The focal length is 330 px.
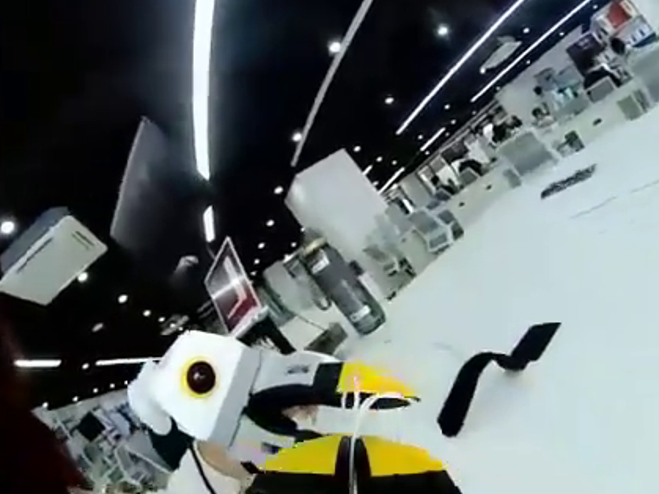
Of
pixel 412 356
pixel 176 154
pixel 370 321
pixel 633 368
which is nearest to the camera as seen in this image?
pixel 633 368

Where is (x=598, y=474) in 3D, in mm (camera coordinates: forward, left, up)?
(81, -116, -94)

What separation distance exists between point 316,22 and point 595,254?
3.12 metres

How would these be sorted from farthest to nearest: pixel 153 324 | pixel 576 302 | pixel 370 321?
pixel 153 324 > pixel 370 321 > pixel 576 302

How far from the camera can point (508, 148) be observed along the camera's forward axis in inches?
86.91

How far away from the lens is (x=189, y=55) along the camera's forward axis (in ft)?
6.55

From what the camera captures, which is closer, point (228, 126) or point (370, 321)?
point (370, 321)

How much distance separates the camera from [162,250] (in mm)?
1093

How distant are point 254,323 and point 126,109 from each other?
7.085 ft

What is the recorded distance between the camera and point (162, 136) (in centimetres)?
84.7

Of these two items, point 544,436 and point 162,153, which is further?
point 162,153

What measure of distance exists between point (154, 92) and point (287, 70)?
1379 mm

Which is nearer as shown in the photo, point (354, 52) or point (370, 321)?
point (370, 321)

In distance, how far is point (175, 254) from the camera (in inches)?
42.16

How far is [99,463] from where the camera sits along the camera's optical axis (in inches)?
126.84

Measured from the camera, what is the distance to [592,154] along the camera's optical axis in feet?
2.06

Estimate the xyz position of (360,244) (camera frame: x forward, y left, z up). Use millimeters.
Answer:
(4678, -440, 36)

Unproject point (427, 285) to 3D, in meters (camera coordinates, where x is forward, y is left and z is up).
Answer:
(0.689, -0.209, -0.080)

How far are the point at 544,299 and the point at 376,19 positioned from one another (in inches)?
143.57

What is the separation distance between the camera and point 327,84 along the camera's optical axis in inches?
140.60

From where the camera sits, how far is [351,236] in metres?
4.72

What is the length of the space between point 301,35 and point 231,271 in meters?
2.60

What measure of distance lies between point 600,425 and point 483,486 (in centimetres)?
7.0
